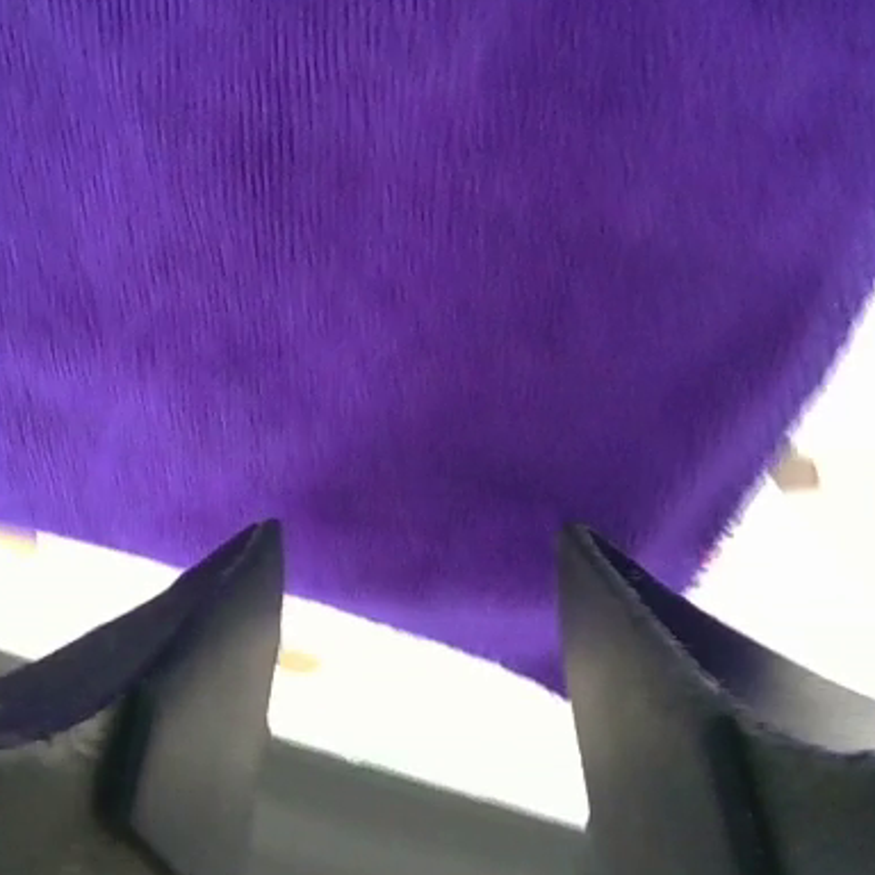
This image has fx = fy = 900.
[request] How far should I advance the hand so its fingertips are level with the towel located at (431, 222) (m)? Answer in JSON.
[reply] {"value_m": 0.023}
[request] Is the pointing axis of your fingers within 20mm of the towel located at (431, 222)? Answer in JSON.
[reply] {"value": false}
